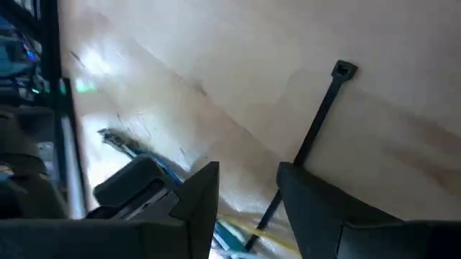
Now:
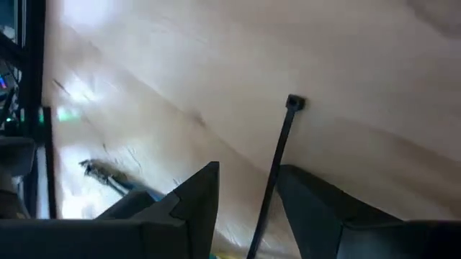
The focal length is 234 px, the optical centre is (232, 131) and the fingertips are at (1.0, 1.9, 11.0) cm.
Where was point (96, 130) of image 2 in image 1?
[110, 101]
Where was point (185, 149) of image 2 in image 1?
[190, 119]
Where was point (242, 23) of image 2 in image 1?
out of view
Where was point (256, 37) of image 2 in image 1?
out of view
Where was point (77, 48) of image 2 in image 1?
[87, 17]
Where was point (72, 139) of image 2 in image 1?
[90, 109]
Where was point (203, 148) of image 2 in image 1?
[207, 119]
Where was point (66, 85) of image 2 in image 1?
[82, 57]
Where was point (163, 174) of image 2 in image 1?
[171, 142]
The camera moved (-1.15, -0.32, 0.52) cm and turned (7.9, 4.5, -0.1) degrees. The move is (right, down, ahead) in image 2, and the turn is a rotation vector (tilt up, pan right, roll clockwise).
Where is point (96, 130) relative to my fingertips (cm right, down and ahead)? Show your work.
Same point in image 1: (110, 101)
Lens distortion: small, but the parallax is too slight for a reliable depth
Depth ≈ 19.6 cm
Right of the camera = (x - centre x) · depth / focal length = (96 - 232) · 19.6 / 234 = -11.4 cm
Down from the camera = (y - centre y) · depth / focal length = (130 - 131) · 19.6 / 234 = -0.1 cm
From the fingertips = (right, down, depth) - fingertips = (-11.4, -0.1, 19.6) - (1.0, 1.9, 11.0) = (-12.4, -2.0, 8.6) cm
Between the fingers? no
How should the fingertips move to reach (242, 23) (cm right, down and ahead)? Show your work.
Same point in image 1: out of view, so can't triangulate
Depth ≈ 10.0 cm
Right of the camera = (x - centre x) · depth / focal length = (242 - 232) · 10.0 / 234 = 0.4 cm
Down from the camera = (y - centre y) · depth / focal length = (23 - 131) · 10.0 / 234 = -4.6 cm
From the fingertips = (right, down, depth) - fingertips = (0.4, -4.6, 10.0) - (1.0, 1.9, 11.0) = (-0.6, -6.5, -1.0) cm
Between the fingers? no
